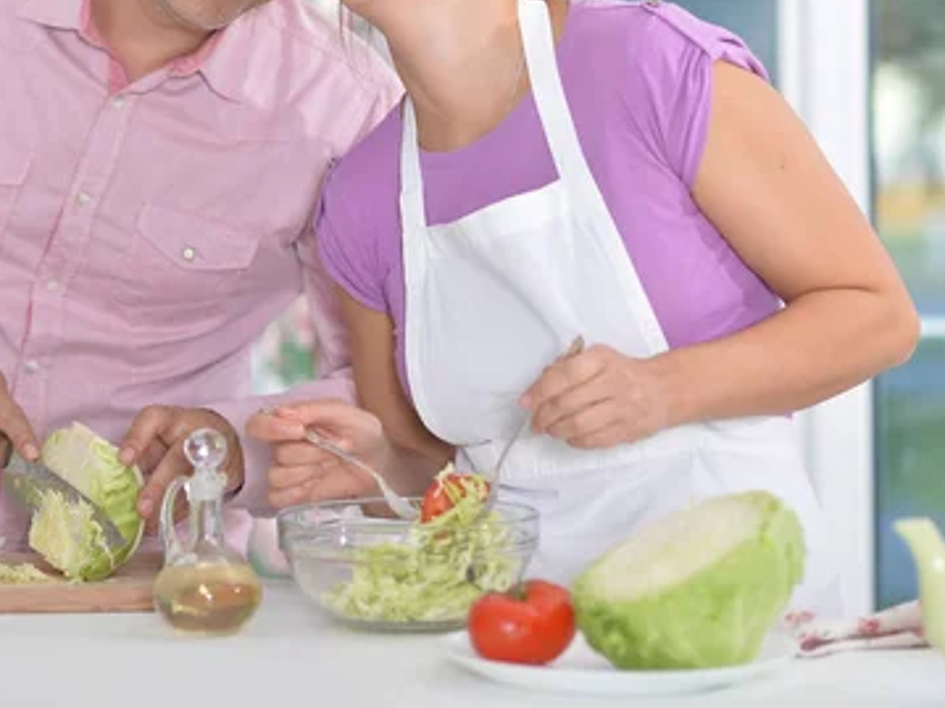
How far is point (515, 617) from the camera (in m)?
1.707
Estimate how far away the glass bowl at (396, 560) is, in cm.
187.3
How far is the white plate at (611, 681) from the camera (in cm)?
167.6
